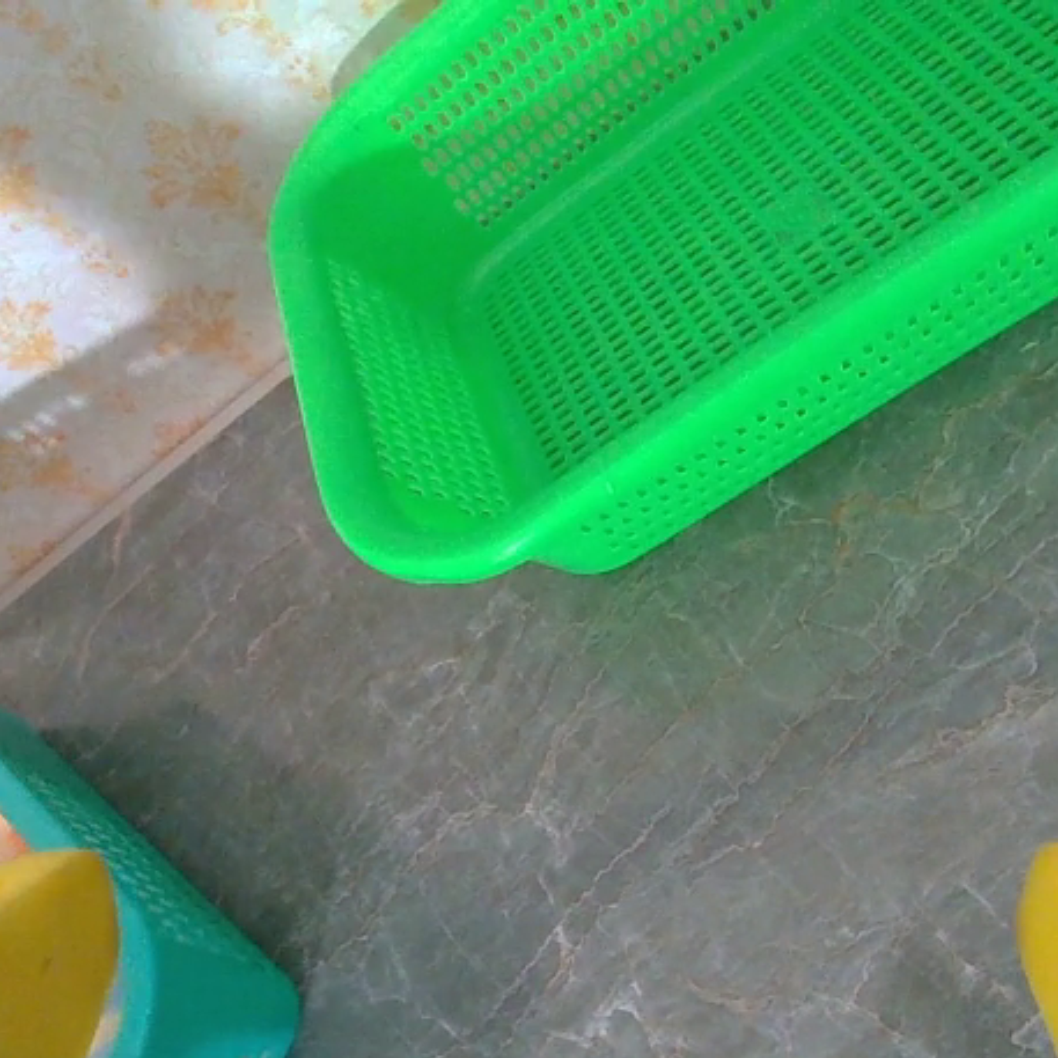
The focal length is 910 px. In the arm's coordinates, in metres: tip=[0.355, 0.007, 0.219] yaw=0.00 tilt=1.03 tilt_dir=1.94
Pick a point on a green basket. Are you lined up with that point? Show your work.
Green basket: pixel (607, 253)
Where the gripper would land, going straight down: (940, 959)
Gap right in the image ≈ -0.089 m
Gap up in the image ≈ 0.295 m
Image right, in the arm's axes = (cos(yaw), sin(yaw)) = (cos(0.00), sin(0.00)) = (1.000, 0.000)
Image up, in the arm's axes = (-sin(yaw), cos(yaw)) = (0.000, 1.000)
Move = gap right × image right + gap up × image up = -0.089 × (1.000, 0.000) + 0.295 × (0.000, 1.000) = (-0.089, 0.295) m
Target = tip + move = (0.355, 0.007) + (-0.089, 0.295) = (0.266, 0.302) m
Distance to move = √((-0.089)² + 0.295²) = 0.308 m
Lined up (within 0.02 m)? 0.308 ≥ 0.02, so no
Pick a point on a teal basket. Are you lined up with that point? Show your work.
Teal basket: pixel (211, 1012)
Where the gripper would land, going straight down: (940, 959)
Gap right in the image ≈ -0.220 m
Gap up in the image ≈ -0.013 m
Image right, in the arm's axes = (cos(yaw), sin(yaw)) = (cos(0.00), sin(0.00)) = (1.000, 0.000)
Image up, in the arm's axes = (-sin(yaw), cos(yaw)) = (0.000, 1.000)
Move = gap right × image right + gap up × image up = -0.220 × (1.000, 0.000) + (-0.013) × (0.000, 1.000) = (-0.220, -0.013) m
Target = tip + move = (0.355, 0.007) + (-0.220, -0.013) = (0.135, -0.006) m
Distance to move = √((-0.220)² + (-0.013)²) = 0.220 m
Lined up (within 0.02 m)? 0.220 ≥ 0.02, so no
